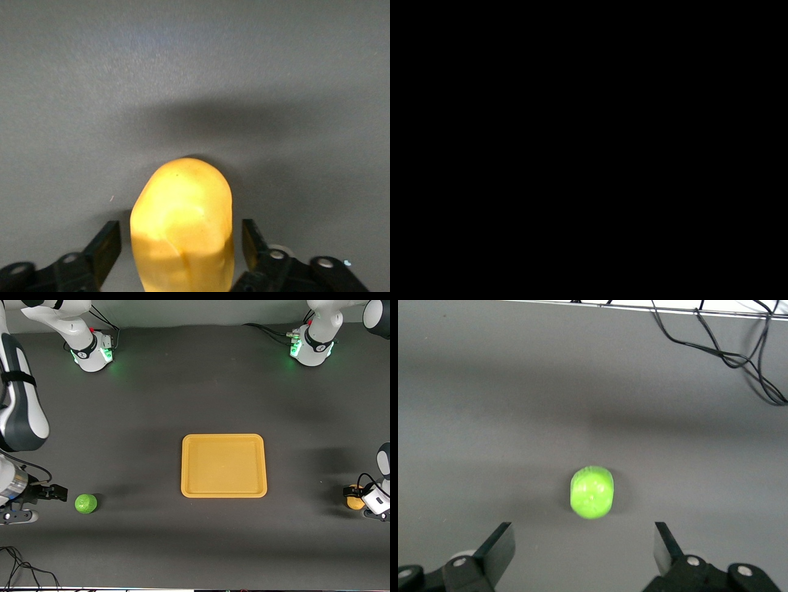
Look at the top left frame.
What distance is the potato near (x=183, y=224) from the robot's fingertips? 0.063m
